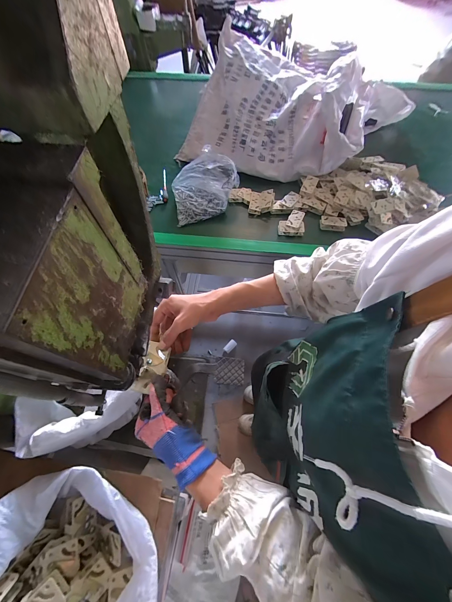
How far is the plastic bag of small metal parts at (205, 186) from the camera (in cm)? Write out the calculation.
Edges: (205, 147), (205, 220)
Actual span ~ 23.9 cm
Apparent span = 220 - 147 = 73 px
Focal length ~ 240 px
Distance = focal length * actual span / apparent span = 240 * 23.9 / 73 = 78.6 cm
